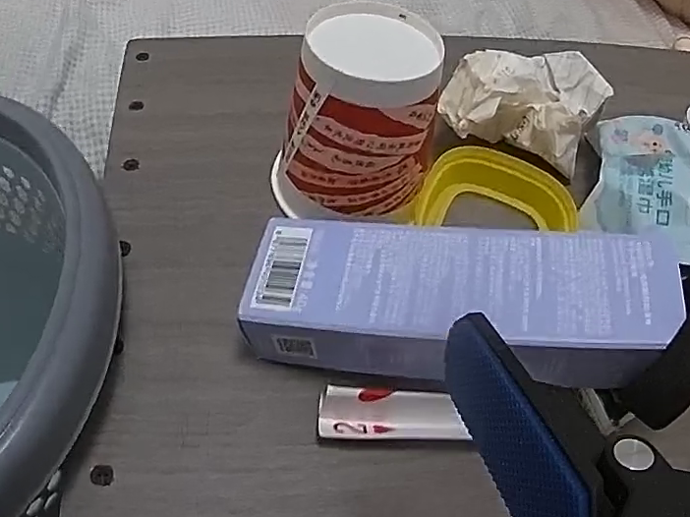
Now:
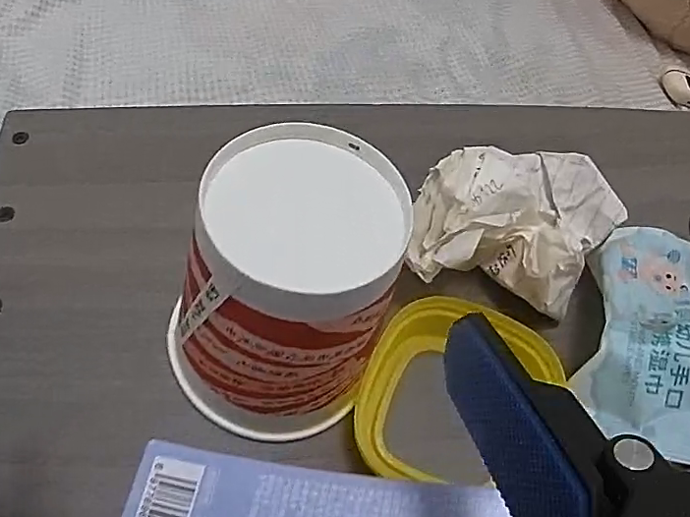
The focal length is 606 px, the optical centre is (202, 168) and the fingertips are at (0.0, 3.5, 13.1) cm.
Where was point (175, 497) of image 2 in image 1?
[292, 250]
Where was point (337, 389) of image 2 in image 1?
[402, 193]
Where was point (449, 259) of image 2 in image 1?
[477, 118]
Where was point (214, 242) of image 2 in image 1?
[316, 53]
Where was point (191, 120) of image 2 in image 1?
[278, 44]
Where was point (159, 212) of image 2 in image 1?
[258, 103]
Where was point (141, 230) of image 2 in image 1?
[244, 115]
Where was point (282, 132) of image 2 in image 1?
[356, 10]
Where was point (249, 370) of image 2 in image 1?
[340, 164]
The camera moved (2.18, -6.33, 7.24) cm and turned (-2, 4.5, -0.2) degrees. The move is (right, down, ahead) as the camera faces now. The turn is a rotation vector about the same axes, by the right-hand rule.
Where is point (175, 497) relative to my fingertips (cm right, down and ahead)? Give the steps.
Match in image 1: (292, 250)
Lens distortion: too large to triangulate
Depth ≈ 13.8 cm
Right of the camera ≈ -0.7 cm
Down from the camera ≈ 8.4 cm
Offset = (right, down, depth) - fingertips = (-0.7, 8.4, 13.8) - (0.0, 3.5, 13.1) = (-0.7, 4.9, 0.7) cm
Would closing now pinch that exact spot? no
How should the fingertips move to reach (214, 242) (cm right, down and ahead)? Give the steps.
Match in image 1: (316, 53)
Lens distortion: small
With the camera's turn undone = (316, 53) rotated by (2, -4.5, 0.2) degrees = (268, 33)
Disparity in y = 33 - 242 = -209 px
Pixels from centre = 33 - 168 = -135 px
Depth = (focal length × move down - pixels from centre × move ahead) / disparity = (606 × (-6.33) - (-135) × 7.24) / (-209) = (-3835.98 - (-977.4)) / (-209) = -2858.58 / (-209) = 13.7 cm
Right of the camera = (x - centre x) × depth / focal length = (214 - 202) × 13.7 / 606 = 0.3 cm
Down from the camera = (y - centre y) × depth / focal length = (242 - 168) × 13.7 / 606 = 1.7 cm
Offset = (right, down, depth) - fingertips = (0.3, 1.7, 13.7) - (0.0, 3.5, 13.1) = (0.3, -1.8, 0.6) cm
Would closing now pinch that exact spot? maybe
